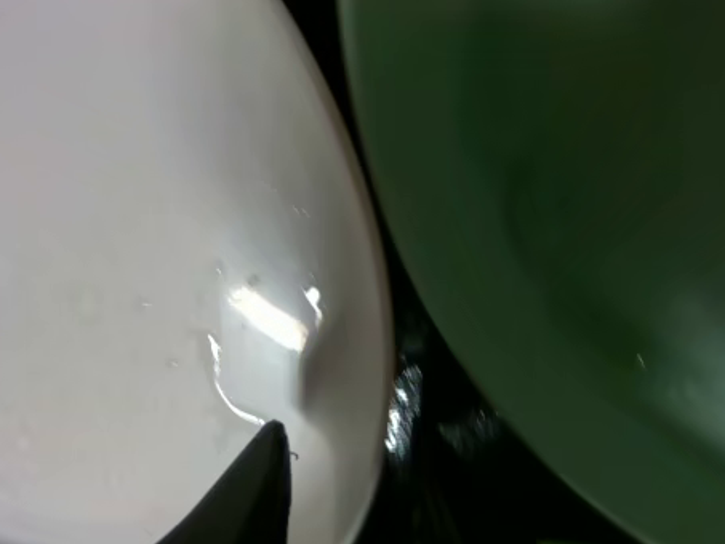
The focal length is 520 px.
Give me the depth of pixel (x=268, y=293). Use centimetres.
Somewhere near 9.5 cm.
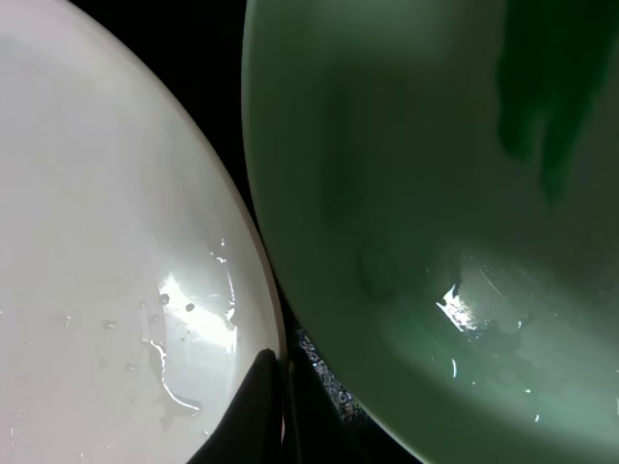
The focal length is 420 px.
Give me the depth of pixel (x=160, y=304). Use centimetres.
Somewhere near 11.4 cm.
